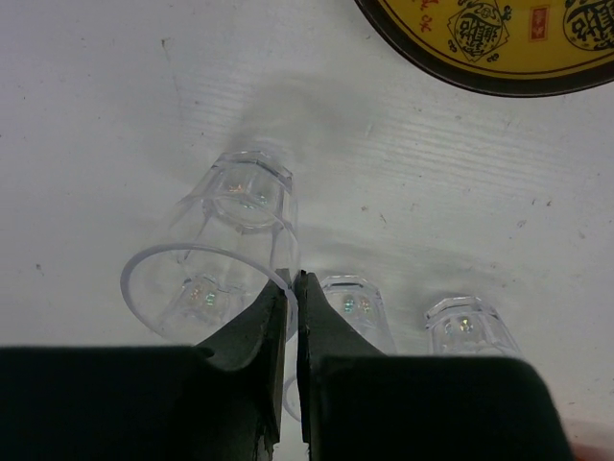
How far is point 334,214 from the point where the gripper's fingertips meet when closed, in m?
0.073

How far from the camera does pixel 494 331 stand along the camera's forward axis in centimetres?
23.0

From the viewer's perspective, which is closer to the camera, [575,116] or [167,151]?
[575,116]

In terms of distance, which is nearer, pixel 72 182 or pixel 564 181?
pixel 564 181

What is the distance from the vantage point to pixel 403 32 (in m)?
0.128

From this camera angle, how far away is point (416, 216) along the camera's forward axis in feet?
0.672

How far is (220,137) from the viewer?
0.618ft

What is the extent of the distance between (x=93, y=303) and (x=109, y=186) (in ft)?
0.353

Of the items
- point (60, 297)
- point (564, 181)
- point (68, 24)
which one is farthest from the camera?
point (60, 297)

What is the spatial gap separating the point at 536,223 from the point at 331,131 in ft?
0.399

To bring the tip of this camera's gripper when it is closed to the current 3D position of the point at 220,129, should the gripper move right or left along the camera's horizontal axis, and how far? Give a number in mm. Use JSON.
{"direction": "left", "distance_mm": 38}

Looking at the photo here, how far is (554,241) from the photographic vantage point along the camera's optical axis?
206 millimetres

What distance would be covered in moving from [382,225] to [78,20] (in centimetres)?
17.4

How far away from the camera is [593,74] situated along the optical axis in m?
0.130

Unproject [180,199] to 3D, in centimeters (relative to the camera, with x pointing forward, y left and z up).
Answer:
(21.2, 7.5, 1.9)

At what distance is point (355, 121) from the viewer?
17.7 cm

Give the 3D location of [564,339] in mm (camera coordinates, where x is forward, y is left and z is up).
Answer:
(249, -170, -71)

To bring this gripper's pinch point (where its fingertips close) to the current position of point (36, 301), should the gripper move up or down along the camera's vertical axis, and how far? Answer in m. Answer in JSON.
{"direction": "down", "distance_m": 0.026}

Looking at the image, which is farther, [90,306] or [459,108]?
[90,306]

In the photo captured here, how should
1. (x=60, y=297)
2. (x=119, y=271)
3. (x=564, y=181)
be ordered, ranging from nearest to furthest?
(x=564, y=181) → (x=119, y=271) → (x=60, y=297)

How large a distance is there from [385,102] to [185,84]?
9.4 centimetres

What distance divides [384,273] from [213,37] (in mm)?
156

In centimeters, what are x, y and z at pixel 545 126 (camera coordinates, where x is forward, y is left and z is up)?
(17.1, -10.7, 4.9)

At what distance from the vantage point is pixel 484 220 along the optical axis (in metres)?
0.202

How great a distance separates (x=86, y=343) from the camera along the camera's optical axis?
0.302 metres

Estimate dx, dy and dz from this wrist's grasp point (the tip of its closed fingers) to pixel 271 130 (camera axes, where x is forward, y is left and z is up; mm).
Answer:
(35, 12, 75)

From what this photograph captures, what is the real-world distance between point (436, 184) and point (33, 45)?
0.668 ft
